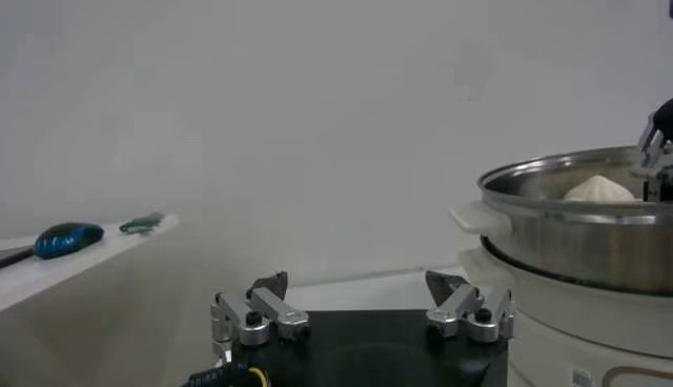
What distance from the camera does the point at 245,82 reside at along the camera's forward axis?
653mm

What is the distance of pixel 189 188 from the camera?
2.307 feet

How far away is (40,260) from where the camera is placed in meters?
0.450

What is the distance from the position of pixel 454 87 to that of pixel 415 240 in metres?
0.305

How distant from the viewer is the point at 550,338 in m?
0.331

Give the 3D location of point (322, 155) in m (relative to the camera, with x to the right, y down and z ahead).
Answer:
(-0.034, -0.081, 0.678)

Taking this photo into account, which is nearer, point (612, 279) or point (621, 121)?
point (612, 279)

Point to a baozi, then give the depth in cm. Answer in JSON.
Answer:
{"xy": [597, 188], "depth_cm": 41.0}

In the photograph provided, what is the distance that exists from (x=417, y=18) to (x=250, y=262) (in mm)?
578

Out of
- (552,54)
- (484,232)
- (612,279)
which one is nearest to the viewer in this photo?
(612,279)

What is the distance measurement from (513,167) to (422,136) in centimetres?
21.3

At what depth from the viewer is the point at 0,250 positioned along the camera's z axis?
1.719 feet

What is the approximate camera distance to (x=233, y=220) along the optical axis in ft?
2.347

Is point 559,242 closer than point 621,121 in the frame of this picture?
Yes

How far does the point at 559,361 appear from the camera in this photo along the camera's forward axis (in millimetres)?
327

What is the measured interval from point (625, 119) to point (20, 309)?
133.1 centimetres

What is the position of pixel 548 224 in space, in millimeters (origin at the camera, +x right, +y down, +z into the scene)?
(183, 24, 301)

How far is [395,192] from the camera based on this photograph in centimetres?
68.8
